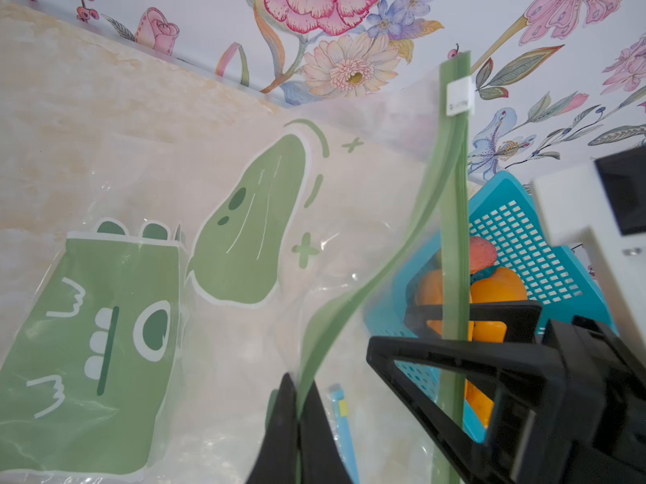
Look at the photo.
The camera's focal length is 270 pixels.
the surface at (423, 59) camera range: 15.7 in
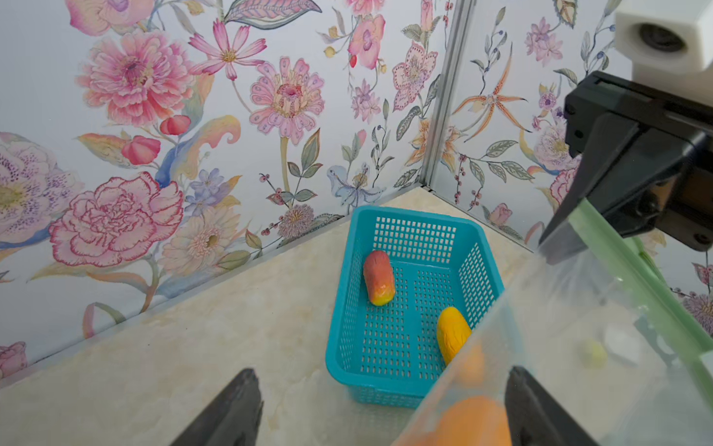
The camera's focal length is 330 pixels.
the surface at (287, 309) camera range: 23.2 in
